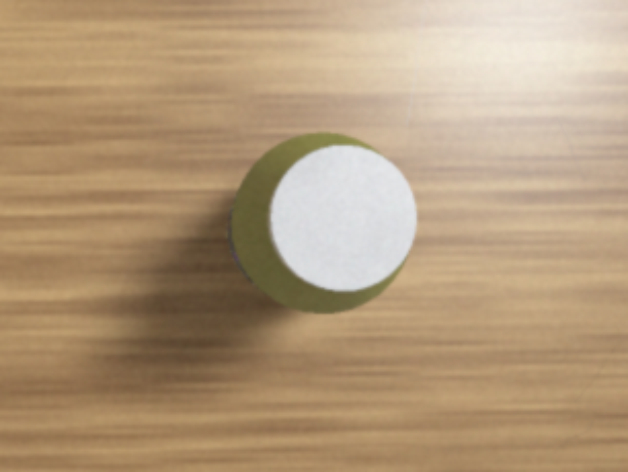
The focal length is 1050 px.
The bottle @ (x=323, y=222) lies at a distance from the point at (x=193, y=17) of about 15 cm.
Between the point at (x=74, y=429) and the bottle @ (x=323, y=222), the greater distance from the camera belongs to the point at (x=74, y=429).
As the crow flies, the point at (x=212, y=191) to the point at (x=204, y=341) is 5 cm.
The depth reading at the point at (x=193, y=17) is 35 cm.
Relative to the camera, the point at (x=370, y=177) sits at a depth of 22 cm.
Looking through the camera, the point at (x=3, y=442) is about 34 cm away.
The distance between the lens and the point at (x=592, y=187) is 36 cm.
